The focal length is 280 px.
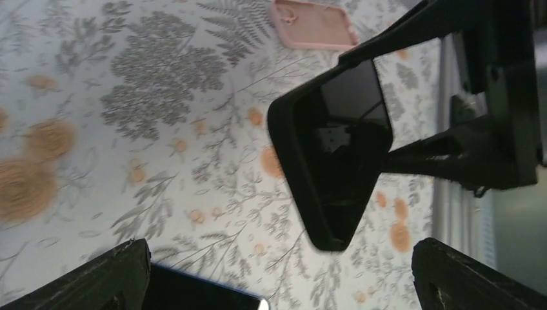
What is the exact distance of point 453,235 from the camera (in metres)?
0.43

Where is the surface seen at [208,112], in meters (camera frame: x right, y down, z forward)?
(-0.069, -0.044, 0.291)

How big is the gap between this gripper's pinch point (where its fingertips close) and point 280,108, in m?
0.06

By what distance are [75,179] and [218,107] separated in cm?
14.4

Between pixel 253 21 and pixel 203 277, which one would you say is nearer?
pixel 203 277

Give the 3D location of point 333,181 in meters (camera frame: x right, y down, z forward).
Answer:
(0.028, 0.013, 0.132)

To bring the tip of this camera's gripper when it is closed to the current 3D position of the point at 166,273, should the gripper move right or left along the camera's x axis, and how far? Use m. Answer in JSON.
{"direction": "left", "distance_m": 0.086}

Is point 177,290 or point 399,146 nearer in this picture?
point 177,290

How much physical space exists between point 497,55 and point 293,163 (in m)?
0.13

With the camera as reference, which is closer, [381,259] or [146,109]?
[146,109]

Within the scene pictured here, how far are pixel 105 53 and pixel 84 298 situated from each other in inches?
10.10

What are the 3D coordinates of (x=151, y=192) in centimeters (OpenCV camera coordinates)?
(-10.6, 3.3, 23.9)

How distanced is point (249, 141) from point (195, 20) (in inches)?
6.07

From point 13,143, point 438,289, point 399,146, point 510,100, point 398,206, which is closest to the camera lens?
point 438,289

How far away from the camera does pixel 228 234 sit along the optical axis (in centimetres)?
26.1

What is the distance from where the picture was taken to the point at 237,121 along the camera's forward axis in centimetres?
30.4

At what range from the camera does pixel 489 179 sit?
16.0 cm

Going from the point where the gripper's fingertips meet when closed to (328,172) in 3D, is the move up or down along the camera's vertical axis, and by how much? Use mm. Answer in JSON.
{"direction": "up", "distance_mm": 26}

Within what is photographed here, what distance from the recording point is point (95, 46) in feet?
0.84

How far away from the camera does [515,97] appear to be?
14.0 cm

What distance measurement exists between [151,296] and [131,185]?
8.9cm

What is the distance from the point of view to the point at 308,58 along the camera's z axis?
394 mm

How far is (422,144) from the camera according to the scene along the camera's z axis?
8.10 inches

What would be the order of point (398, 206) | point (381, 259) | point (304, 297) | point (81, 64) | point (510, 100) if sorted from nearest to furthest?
point (510, 100), point (81, 64), point (304, 297), point (381, 259), point (398, 206)

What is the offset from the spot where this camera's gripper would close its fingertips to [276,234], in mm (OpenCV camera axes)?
(0, 47, 189)

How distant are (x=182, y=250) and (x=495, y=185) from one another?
229 mm

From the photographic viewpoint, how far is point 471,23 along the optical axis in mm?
133
